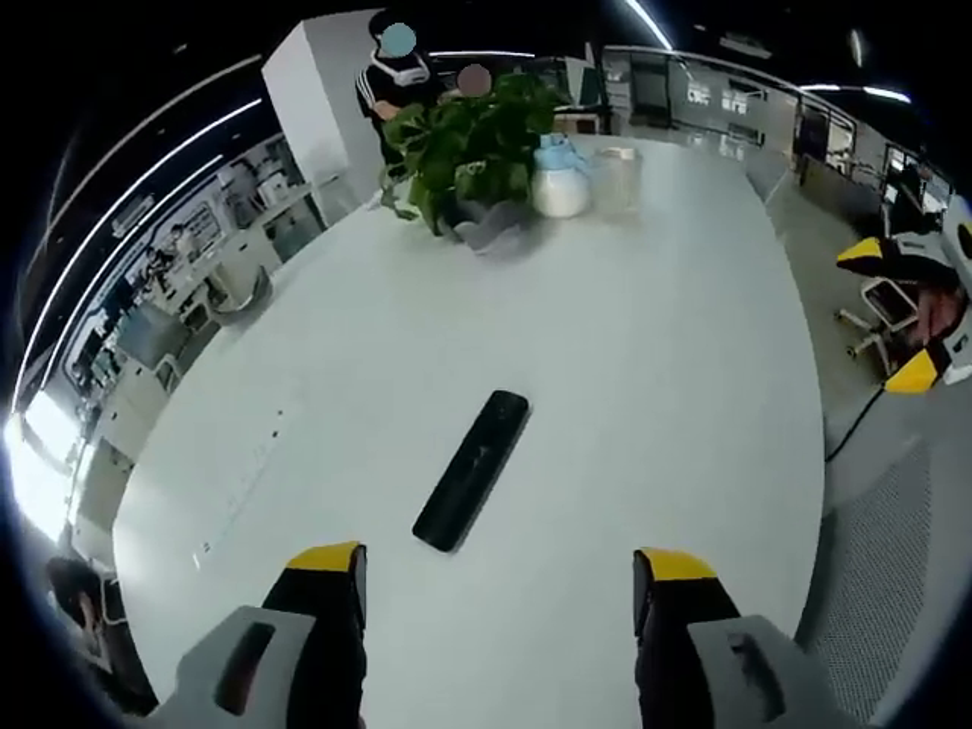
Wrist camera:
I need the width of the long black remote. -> The long black remote has a width of 41 millimetres.
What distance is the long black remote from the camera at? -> The z-distance from the camera to the long black remote is 244 millimetres.
